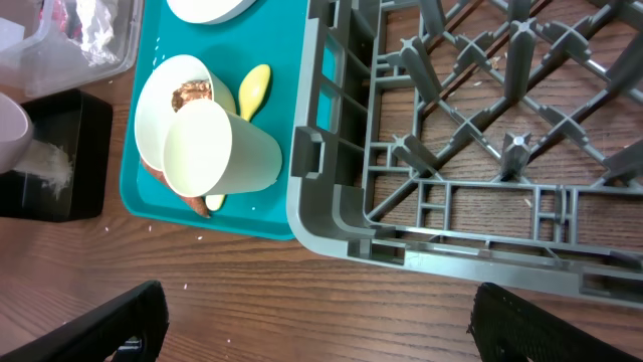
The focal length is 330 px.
Which sideways direction, left or right, would not bring the gripper nearer to the cup as the camera sees it?
1. left
2. right
2
Pushing the cup from its left side in the image, would it travel toward the edge or the middle of the photo?
1. the edge
2. the middle
2
